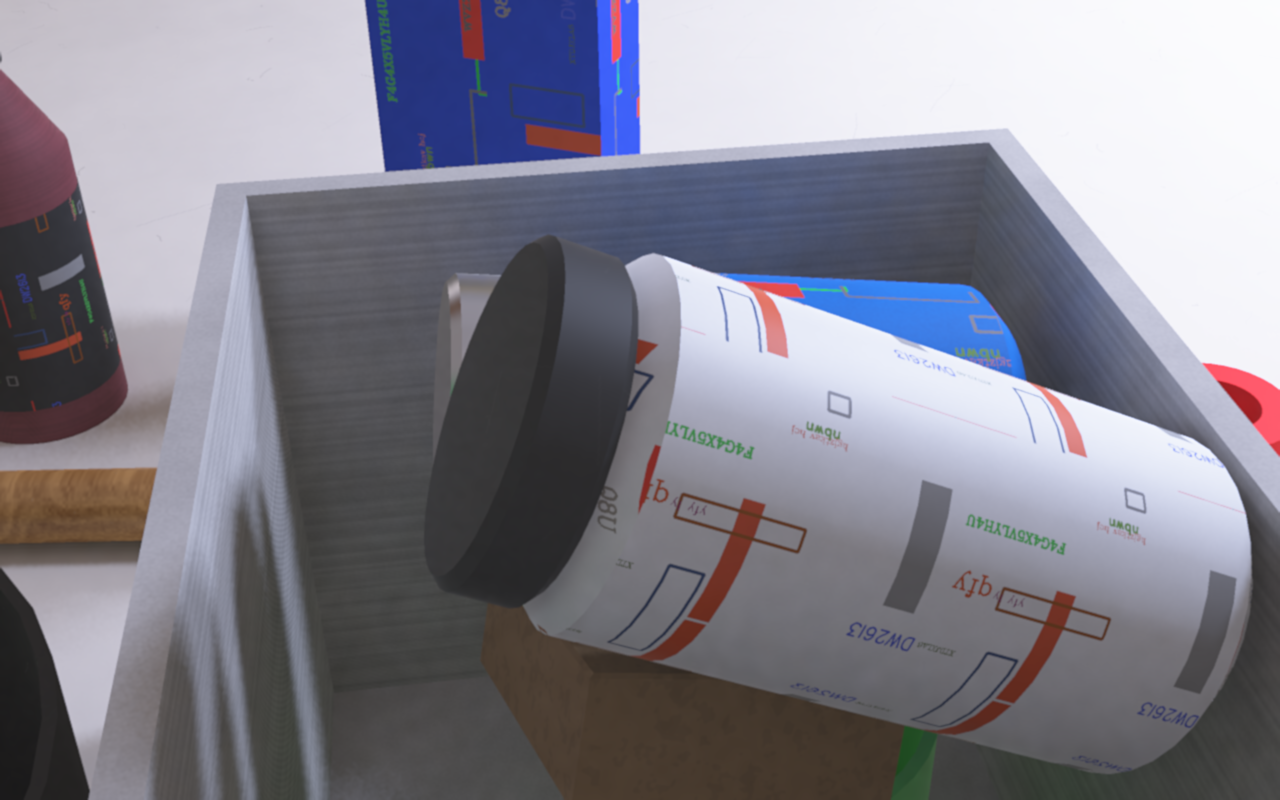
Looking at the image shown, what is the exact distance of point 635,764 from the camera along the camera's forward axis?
0.28 meters

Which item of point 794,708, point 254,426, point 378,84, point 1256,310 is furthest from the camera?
point 1256,310

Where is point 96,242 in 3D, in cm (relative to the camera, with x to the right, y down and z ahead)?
(-25.3, -7.3, 70.0)

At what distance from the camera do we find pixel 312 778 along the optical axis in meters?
0.39

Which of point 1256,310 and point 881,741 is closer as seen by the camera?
point 881,741

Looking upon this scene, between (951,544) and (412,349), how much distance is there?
0.19m

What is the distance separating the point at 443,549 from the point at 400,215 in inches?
5.86

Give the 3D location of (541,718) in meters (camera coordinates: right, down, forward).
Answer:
(-0.019, 0.062, 0.294)

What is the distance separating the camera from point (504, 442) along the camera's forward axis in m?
0.22

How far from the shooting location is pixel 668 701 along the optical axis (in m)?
0.28

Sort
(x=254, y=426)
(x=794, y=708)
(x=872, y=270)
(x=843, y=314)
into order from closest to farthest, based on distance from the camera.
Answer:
1. (x=794, y=708)
2. (x=843, y=314)
3. (x=254, y=426)
4. (x=872, y=270)

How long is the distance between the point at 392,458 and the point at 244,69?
53.2 cm

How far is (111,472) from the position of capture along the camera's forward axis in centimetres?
51.1

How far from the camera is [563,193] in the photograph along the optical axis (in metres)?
0.37

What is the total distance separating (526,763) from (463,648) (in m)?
0.04

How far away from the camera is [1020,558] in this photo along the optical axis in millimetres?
239

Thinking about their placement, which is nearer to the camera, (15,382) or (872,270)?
(872,270)

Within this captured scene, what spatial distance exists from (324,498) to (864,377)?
0.22 m

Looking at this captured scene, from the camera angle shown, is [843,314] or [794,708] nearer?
[794,708]

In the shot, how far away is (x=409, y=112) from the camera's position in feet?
1.81

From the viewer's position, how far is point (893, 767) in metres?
0.29

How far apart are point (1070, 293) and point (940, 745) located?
0.16 m

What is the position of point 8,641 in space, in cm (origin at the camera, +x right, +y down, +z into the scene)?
(-14.4, 5.5, 34.2)
